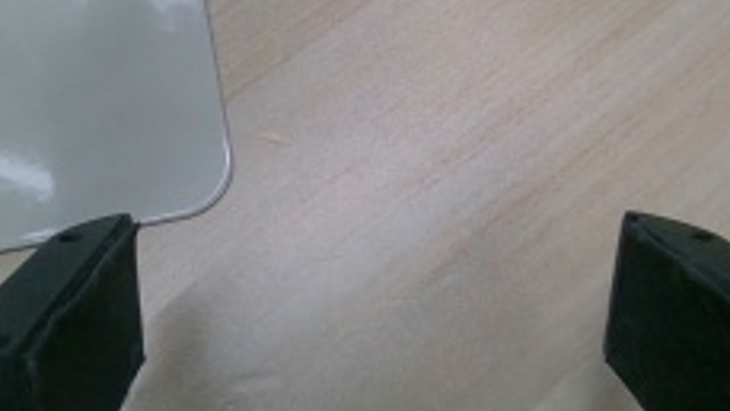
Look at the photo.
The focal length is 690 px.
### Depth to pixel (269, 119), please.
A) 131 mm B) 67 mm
A)

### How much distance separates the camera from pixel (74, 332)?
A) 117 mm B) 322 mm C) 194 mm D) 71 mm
D)

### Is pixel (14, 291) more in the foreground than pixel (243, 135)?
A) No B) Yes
B)

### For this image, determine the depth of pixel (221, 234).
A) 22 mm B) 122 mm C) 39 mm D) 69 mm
B)

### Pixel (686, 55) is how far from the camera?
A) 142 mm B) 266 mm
A)

